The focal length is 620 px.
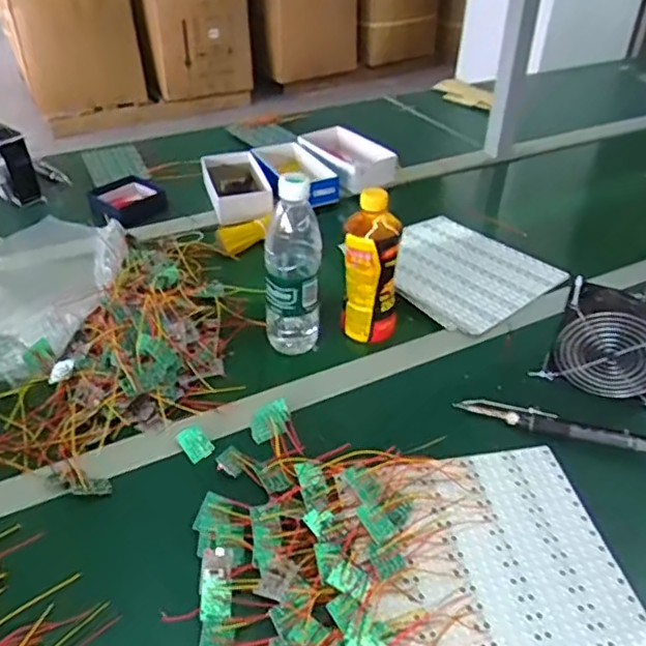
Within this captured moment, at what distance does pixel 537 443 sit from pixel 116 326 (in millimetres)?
506

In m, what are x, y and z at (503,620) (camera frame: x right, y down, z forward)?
(0.149, 0.246, 0.508)

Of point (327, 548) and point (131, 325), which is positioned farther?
point (131, 325)

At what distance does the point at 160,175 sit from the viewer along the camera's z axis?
1.147 metres

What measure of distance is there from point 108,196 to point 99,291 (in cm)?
34.6

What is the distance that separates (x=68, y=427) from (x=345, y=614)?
35.2cm

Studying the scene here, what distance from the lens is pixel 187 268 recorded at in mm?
890

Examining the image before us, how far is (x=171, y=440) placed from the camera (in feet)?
2.065

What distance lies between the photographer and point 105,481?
599 mm

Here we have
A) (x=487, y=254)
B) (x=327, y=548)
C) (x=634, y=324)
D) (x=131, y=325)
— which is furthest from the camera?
(x=487, y=254)

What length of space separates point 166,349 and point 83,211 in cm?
45.1

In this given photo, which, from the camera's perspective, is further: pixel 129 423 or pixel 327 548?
pixel 129 423

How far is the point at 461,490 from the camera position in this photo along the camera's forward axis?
605mm

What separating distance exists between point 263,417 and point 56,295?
0.378 meters

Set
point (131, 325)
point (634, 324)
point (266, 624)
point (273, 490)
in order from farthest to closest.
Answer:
1. point (131, 325)
2. point (634, 324)
3. point (273, 490)
4. point (266, 624)

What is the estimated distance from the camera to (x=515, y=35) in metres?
1.086

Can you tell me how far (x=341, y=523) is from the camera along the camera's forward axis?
0.562 metres

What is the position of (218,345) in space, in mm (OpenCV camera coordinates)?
(-130, 28, 770)

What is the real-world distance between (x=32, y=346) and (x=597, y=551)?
647 millimetres

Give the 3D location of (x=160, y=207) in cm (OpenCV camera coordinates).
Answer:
(-28.2, -20.1, 107.1)

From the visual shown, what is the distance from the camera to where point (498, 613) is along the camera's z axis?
51.3 cm

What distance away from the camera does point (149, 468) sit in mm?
624
